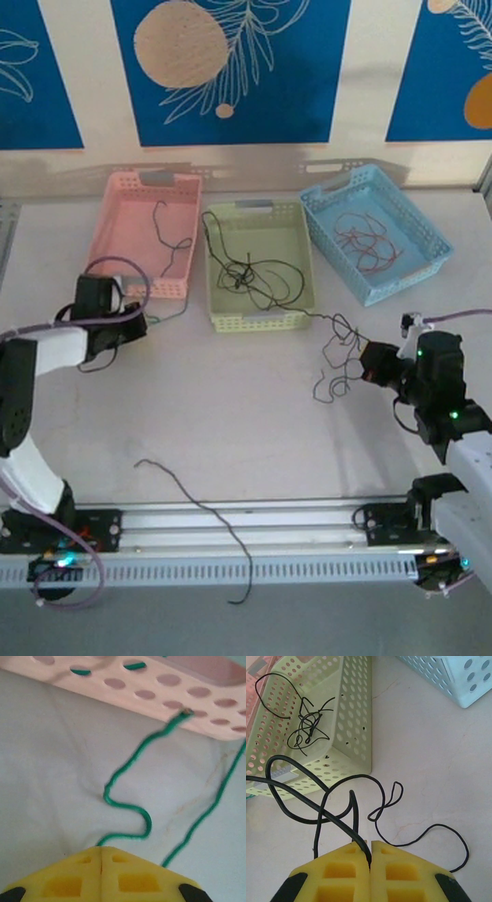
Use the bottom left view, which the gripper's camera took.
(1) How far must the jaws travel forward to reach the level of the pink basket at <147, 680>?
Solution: About 2.6 centimetres.
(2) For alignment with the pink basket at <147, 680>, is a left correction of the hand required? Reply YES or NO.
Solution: NO.
